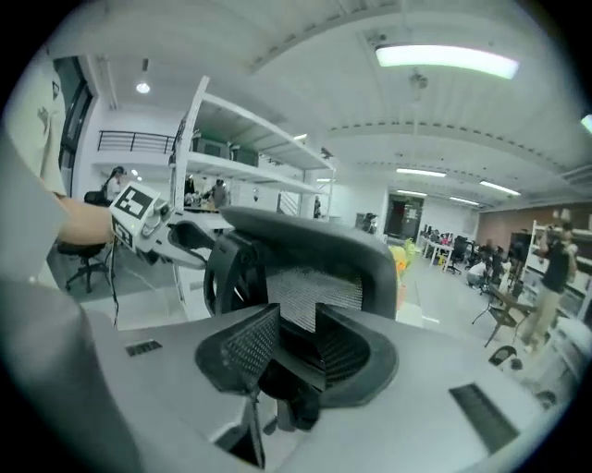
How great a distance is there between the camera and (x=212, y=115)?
0.822 metres

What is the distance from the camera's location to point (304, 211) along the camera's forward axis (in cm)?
261.0

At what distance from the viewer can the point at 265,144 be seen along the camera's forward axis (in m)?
1.452

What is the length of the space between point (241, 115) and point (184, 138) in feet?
1.612

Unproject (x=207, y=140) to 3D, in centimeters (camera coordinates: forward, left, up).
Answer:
(80.9, 65.9, 69.8)

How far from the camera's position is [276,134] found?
3.847 ft

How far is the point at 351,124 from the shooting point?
7.363ft

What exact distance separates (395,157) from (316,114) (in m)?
2.599

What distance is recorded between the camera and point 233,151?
103.0 cm

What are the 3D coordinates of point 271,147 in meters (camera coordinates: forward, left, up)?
(1.525, 0.314, 1.075)

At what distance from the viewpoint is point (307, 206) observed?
256.2cm

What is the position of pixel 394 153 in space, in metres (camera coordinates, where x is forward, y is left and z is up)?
(2.956, -2.571, 2.168)

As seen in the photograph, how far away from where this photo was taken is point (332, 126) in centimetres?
244.0

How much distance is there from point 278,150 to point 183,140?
3.961ft

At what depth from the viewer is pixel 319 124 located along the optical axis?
236.1cm

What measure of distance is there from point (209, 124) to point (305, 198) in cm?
189.5

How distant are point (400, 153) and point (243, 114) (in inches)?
152.91
